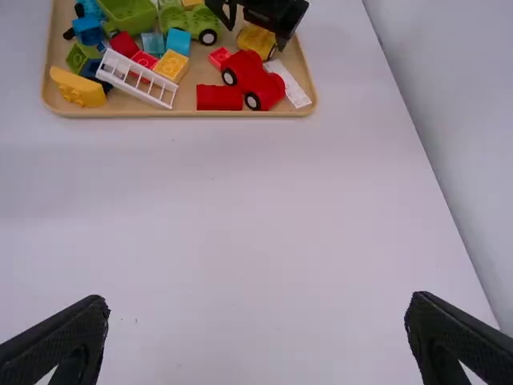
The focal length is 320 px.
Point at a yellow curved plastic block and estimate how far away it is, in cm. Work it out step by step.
Pixel: (78, 89)
Edges: (71, 102), (81, 76)
Apparent size = sqrt((81 - 71)**2 + (102 - 76)**2) = 28 px
Real size ~ 3.6 cm
Distance from the camera = focal length * real size / apparent size = 320 * 3.6 / 28 = 41.1 cm
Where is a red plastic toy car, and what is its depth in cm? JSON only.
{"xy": [254, 80], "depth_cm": 44.8}
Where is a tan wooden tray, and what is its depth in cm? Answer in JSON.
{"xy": [185, 114], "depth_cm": 42.6}
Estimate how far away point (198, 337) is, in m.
0.32
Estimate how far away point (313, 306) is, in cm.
36.0
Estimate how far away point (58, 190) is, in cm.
35.4
